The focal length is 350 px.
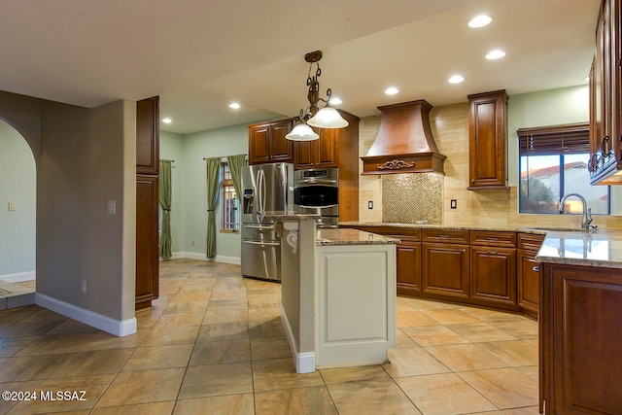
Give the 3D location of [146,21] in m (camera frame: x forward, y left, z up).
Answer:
(1.79, 0.83, 0.94)

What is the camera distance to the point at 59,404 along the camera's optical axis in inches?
79.4

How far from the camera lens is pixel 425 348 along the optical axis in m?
2.83

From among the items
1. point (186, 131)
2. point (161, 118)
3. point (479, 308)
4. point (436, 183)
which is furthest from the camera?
point (186, 131)

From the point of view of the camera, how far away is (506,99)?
423cm

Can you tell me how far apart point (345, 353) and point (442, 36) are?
254 cm

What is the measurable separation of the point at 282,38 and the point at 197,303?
3132mm

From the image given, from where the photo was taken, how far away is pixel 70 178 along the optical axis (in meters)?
3.53

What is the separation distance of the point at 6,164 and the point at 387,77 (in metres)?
5.26

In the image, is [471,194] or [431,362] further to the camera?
[471,194]

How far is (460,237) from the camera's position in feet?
13.1

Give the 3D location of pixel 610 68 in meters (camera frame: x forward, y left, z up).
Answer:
(2.01, -1.70, 0.79)

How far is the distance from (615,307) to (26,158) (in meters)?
6.66

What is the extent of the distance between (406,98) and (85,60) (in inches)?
134

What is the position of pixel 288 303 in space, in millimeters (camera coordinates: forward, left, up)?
(3111, 200, -844)

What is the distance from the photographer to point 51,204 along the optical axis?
12.4 ft

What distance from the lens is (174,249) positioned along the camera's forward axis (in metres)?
7.35

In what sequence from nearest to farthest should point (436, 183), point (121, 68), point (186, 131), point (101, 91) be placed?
point (121, 68) → point (101, 91) → point (436, 183) → point (186, 131)

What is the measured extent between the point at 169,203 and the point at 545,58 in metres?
6.37

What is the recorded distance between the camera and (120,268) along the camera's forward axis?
3.08m

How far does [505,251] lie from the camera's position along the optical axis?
375cm

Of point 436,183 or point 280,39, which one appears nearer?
point 280,39

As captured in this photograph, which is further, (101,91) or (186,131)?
(186,131)
